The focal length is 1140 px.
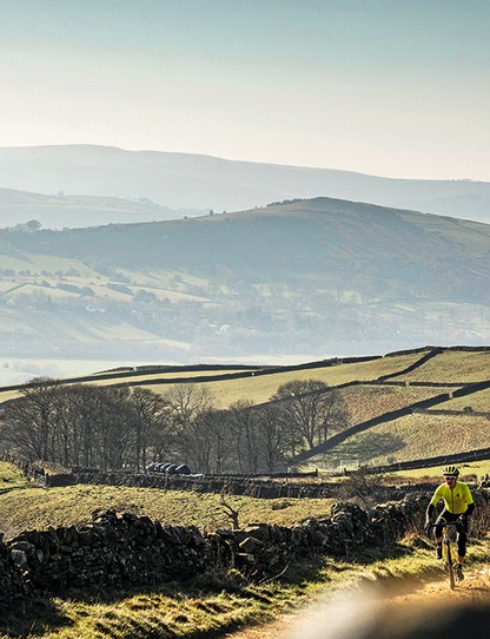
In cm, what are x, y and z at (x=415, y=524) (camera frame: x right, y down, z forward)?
(421, 506, 2810)

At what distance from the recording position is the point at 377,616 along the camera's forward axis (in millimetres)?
17980

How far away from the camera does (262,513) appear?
7791 centimetres

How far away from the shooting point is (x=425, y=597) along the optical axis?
64.5 feet

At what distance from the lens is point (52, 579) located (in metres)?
18.1

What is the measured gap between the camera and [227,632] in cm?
1754

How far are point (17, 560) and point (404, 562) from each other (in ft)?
29.7

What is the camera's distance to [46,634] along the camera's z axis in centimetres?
1559

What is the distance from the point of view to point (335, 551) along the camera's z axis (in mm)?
24336

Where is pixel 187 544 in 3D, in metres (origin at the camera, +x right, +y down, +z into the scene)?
(-1.05, 4.13, 20.89)

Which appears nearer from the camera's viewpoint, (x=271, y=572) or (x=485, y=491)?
(x=271, y=572)

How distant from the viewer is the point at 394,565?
23013 mm

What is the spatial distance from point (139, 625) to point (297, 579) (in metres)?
5.18

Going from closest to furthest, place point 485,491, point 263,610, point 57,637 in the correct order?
point 57,637 < point 263,610 < point 485,491

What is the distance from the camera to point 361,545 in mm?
25282

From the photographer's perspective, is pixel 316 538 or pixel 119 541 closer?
pixel 119 541

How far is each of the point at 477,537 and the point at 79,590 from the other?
12268mm

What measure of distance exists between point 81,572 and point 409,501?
13.3m

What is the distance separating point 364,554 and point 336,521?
113 centimetres

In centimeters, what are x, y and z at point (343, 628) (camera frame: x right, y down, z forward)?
(148, 467, 1709)

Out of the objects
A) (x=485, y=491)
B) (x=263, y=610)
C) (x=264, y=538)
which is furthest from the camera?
(x=485, y=491)

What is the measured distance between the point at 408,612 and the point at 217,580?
3712mm

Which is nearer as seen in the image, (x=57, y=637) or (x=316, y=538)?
(x=57, y=637)
